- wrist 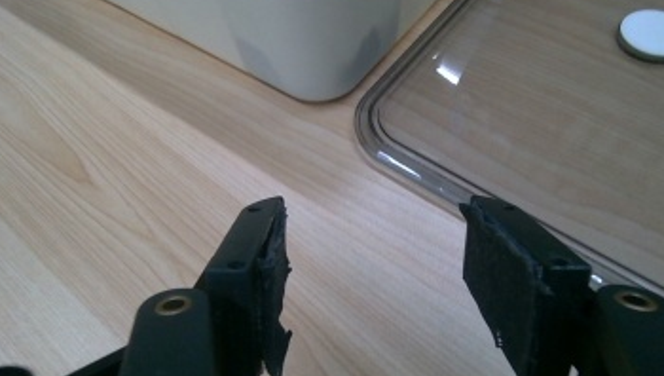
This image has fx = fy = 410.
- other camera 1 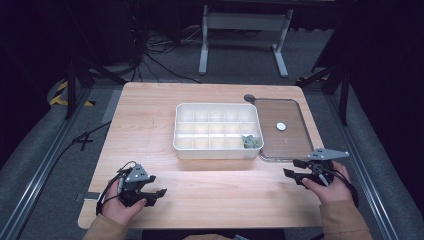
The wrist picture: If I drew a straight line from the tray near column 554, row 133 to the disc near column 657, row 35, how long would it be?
8.8 cm.
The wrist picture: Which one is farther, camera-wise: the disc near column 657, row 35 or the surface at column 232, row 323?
The disc near column 657, row 35.
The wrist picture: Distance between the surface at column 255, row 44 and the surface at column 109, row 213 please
10.7 cm.
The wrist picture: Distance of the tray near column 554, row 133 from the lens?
19.7 cm.
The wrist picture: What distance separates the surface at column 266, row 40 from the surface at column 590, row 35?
17.9 cm.
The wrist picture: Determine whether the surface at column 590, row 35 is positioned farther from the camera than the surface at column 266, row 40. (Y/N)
Y.
